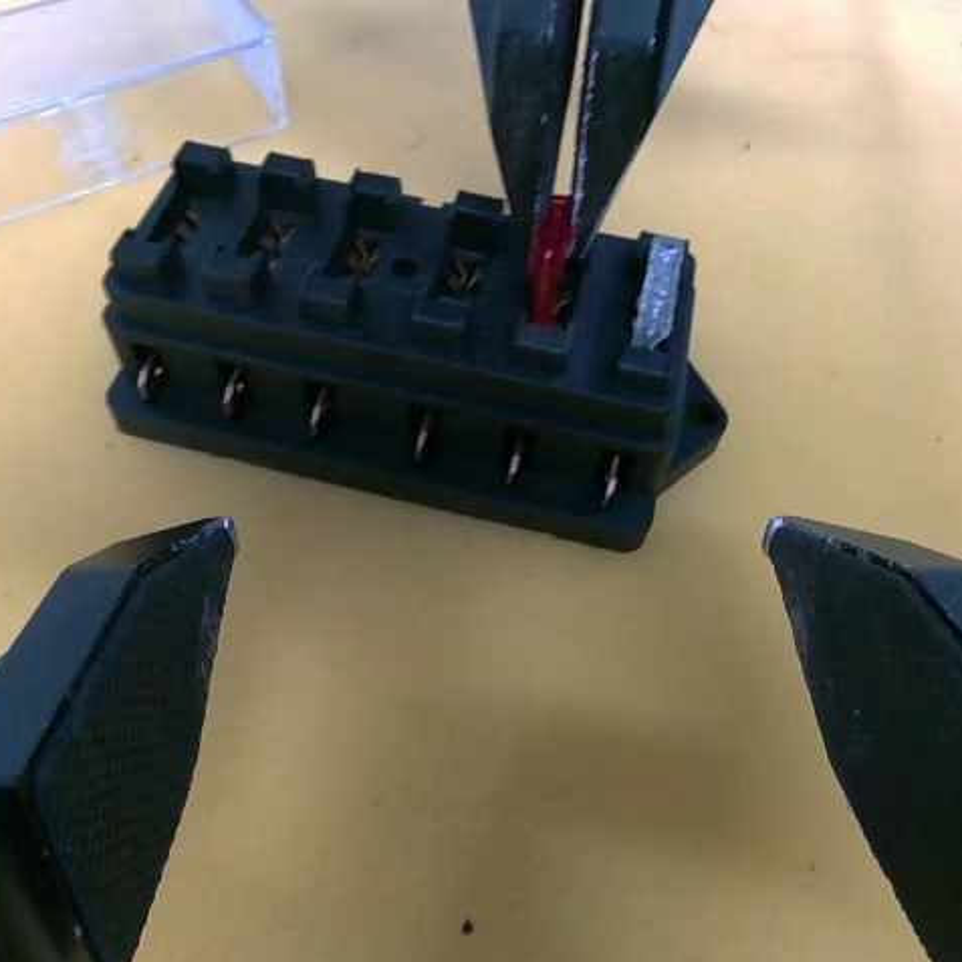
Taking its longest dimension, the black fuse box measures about 101 mm.
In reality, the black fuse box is 48 mm wide.
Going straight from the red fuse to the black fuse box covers 26 mm.
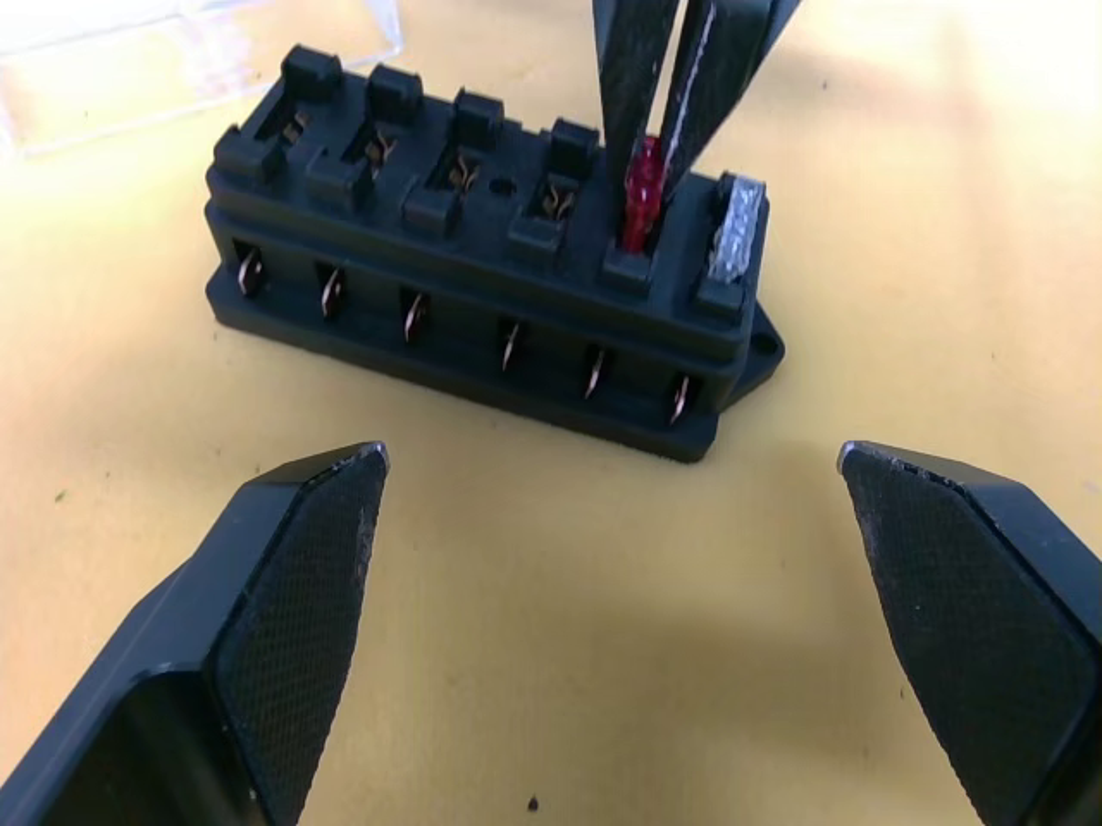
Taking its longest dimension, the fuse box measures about 98 mm.
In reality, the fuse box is 45 mm wide.
